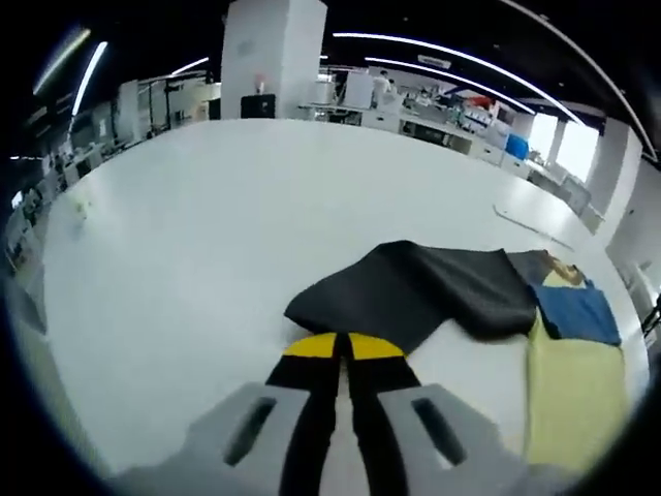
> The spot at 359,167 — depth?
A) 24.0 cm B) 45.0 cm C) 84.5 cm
B
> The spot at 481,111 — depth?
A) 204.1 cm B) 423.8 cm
B
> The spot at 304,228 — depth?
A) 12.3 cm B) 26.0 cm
B
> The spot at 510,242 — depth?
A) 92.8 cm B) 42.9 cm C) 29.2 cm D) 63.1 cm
C
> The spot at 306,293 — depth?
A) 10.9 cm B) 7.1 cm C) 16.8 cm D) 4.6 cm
C
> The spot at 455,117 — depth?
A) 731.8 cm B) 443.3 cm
B
